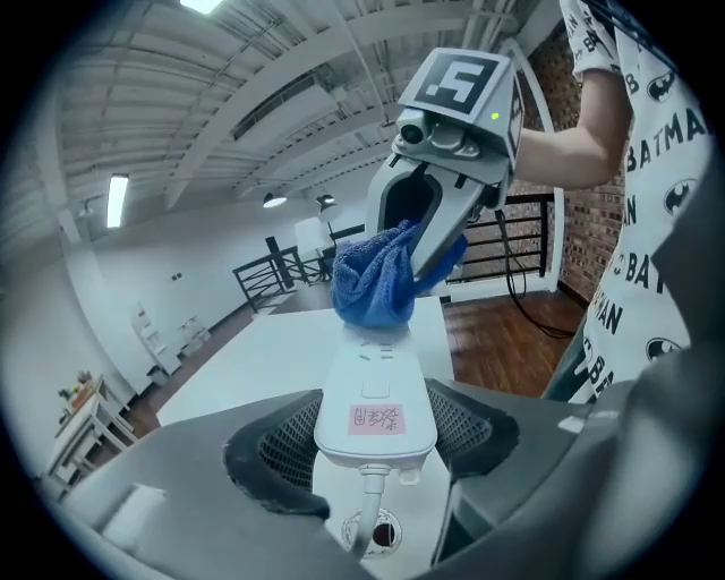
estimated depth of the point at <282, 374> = 0.359 m
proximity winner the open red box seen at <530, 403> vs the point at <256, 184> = Open red box not visible
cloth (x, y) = <376, 278>
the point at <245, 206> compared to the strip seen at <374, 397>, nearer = The strip seen at <374, 397>
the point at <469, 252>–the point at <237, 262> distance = 4.621 m
